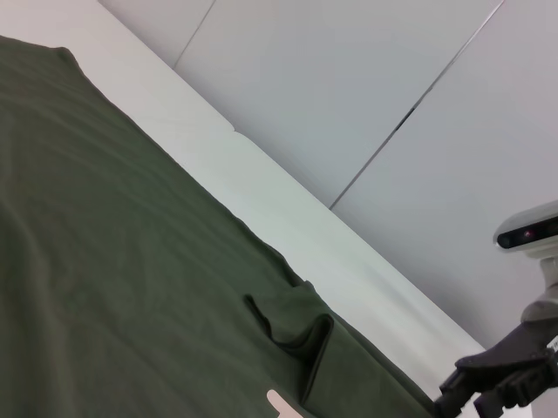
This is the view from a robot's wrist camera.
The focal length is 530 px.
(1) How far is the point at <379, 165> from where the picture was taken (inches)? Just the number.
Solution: 33.4
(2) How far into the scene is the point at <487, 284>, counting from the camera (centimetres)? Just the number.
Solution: 81.4
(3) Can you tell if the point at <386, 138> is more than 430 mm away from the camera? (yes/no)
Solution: yes
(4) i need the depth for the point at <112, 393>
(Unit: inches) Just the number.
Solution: 10.9
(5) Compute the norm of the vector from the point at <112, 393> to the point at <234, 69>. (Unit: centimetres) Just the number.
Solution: 72.8
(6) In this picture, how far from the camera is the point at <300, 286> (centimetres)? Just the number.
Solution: 49.4
